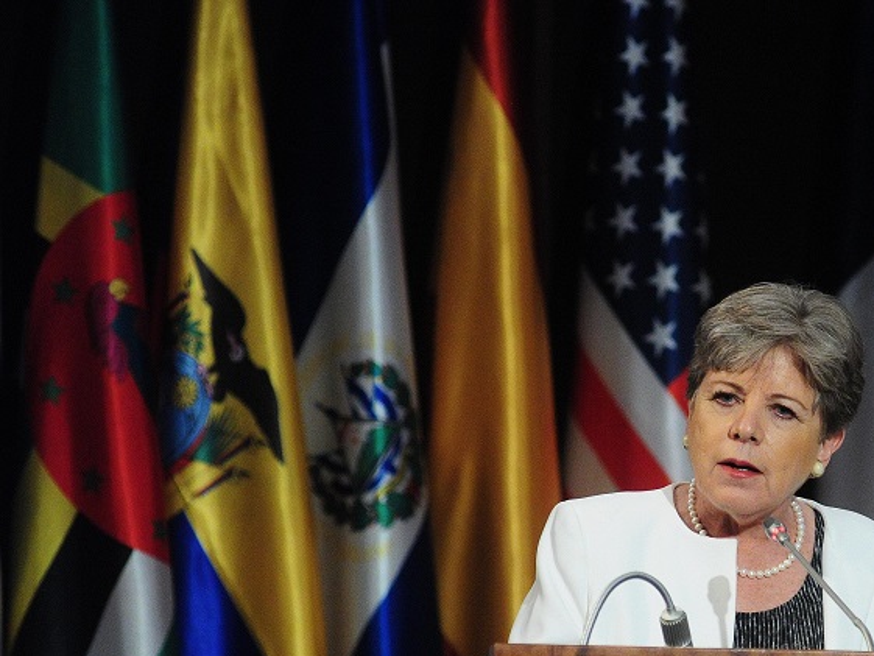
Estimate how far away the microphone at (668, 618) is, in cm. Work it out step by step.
Edge pixels: (581, 641), (692, 641)
Real span parallel to the image plane ≈ 11.0 cm
Span in pixels = 692 - 581 = 111 px
Focal length ≈ 12670 px
Depth = focal length · real span / span in pixels = 12670 · 11.0 / 111 = 1255.6 cm
